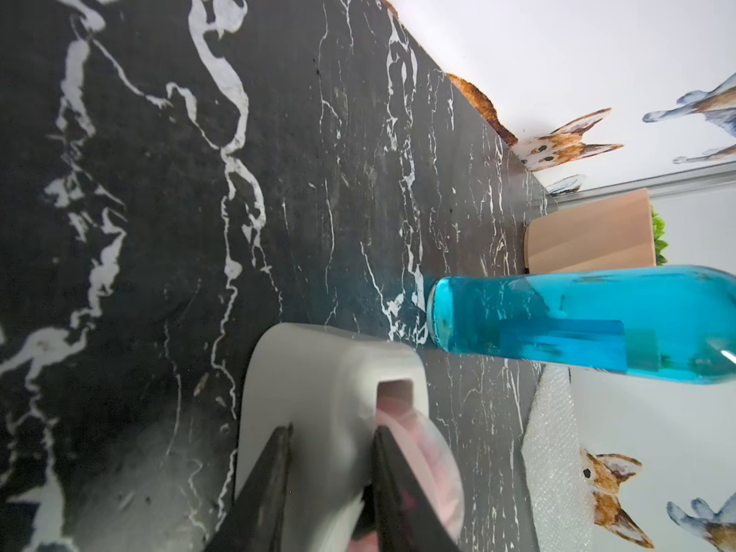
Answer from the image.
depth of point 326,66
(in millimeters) It's roughly 157mm from the lens.
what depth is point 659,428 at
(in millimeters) Depth: 652mm.
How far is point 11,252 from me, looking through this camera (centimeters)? Maybe 6.6cm.
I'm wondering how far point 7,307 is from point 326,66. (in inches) 6.2in or so.
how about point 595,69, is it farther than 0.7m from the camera no
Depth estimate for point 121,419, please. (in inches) It's roughly 3.3in from the lens.
